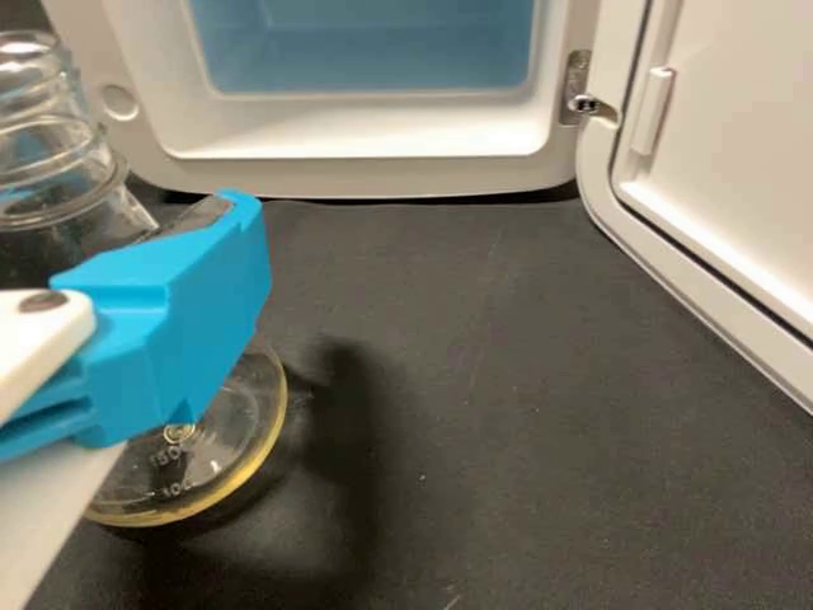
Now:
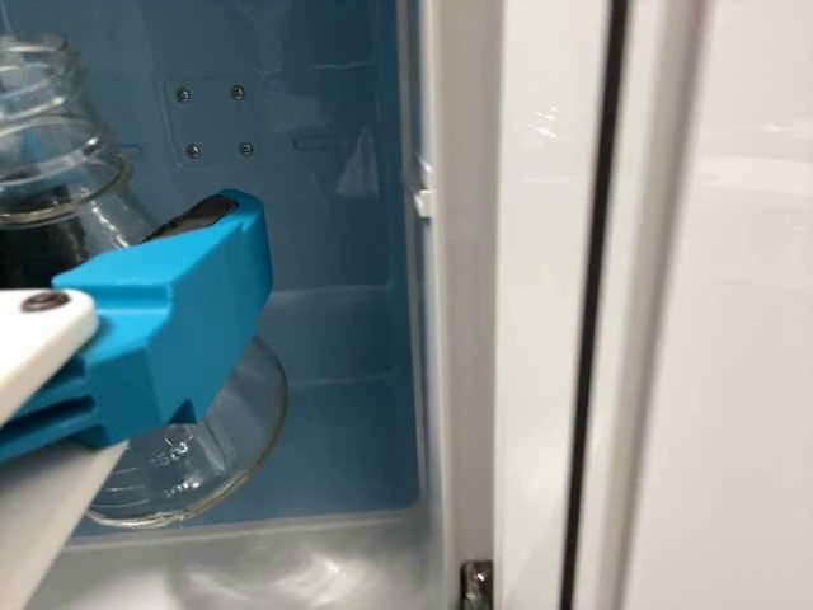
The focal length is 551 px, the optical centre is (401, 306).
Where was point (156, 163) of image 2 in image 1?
out of view
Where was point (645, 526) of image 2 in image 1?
out of view
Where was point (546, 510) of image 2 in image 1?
out of view
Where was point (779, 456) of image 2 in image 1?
out of view
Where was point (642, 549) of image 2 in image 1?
out of view
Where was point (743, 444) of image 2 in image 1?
out of view
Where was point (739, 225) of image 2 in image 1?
out of view
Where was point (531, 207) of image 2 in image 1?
out of view
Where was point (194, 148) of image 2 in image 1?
out of view
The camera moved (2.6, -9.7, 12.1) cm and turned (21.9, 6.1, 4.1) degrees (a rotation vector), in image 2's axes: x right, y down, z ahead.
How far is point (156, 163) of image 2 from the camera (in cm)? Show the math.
Same point in image 1: out of view, so can't triangulate
Depth ~ 31.6 cm
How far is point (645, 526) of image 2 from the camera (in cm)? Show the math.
Same point in image 1: out of view, so can't triangulate
Depth ~ 11.6 cm
